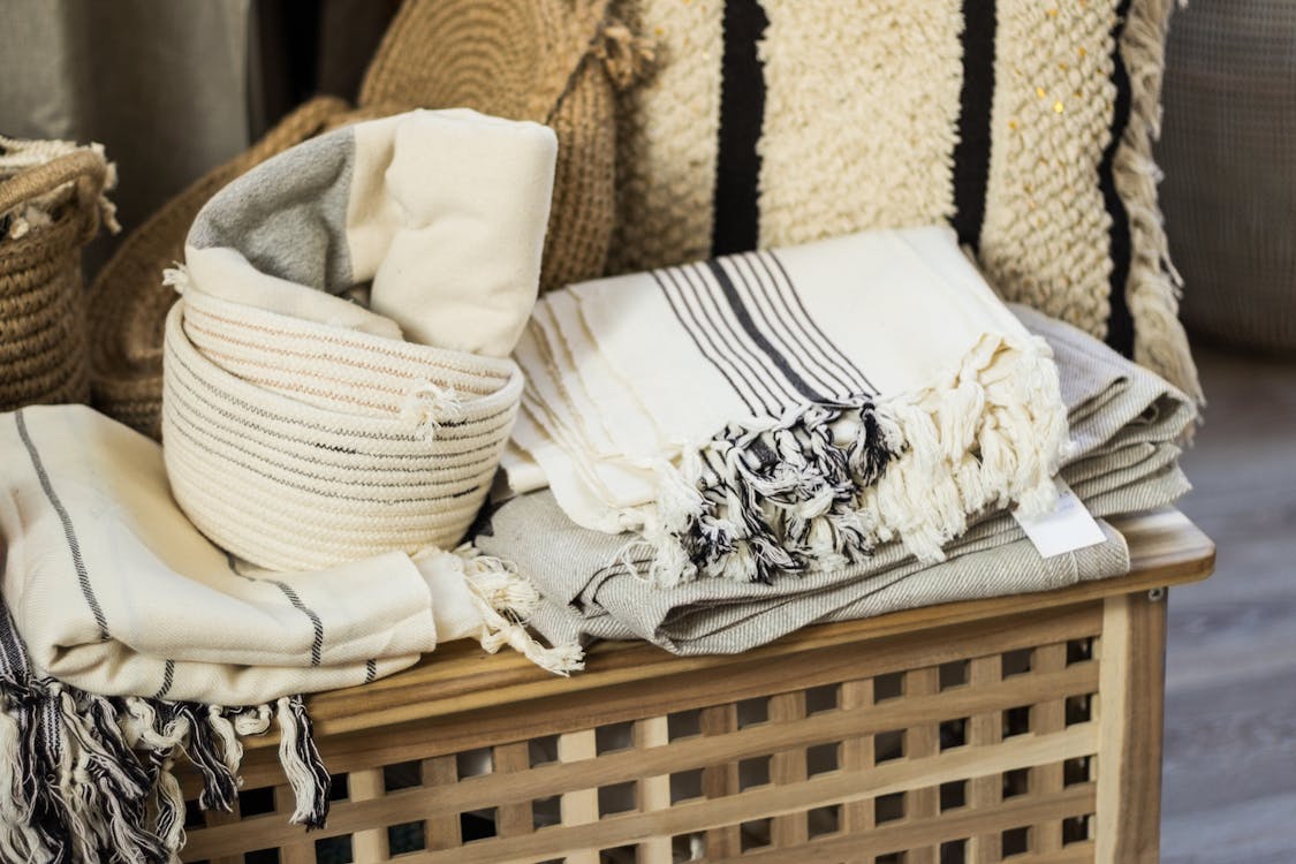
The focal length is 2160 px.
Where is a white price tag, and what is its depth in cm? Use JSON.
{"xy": [1061, 527], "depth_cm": 133.6}
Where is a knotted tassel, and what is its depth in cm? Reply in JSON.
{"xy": [302, 764], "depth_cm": 125.1}
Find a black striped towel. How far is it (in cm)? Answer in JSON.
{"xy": [789, 406], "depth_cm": 132.5}
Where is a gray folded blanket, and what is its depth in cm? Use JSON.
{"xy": [891, 576], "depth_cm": 132.7}
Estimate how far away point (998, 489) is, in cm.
129.9
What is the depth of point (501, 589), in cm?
132.6
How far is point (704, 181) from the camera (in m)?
1.581
